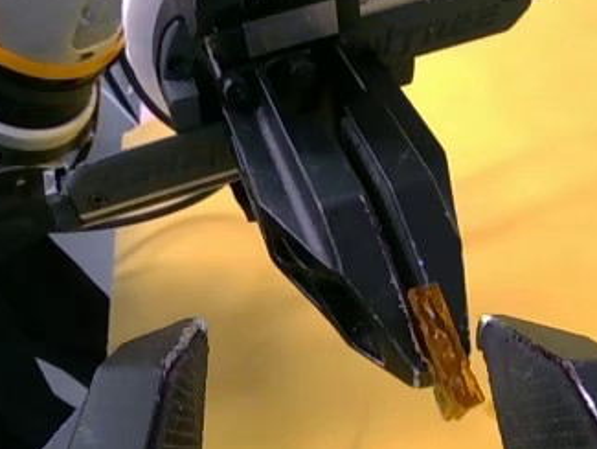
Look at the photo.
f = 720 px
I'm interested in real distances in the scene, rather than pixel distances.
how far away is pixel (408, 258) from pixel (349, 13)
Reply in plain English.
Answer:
The segment joining pixel (349, 13) and pixel (408, 258) has a length of 5.9 centimeters.
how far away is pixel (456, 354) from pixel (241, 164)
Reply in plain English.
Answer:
The segment joining pixel (241, 164) and pixel (456, 354) has a length of 6.3 centimeters.
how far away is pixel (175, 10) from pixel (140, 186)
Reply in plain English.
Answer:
The segment joining pixel (140, 186) and pixel (175, 10) has a length of 3.9 centimeters.
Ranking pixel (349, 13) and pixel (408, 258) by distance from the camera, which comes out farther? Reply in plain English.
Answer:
Comparing how far pixel (349, 13) and pixel (408, 258) are from the camera, the farther is pixel (349, 13).
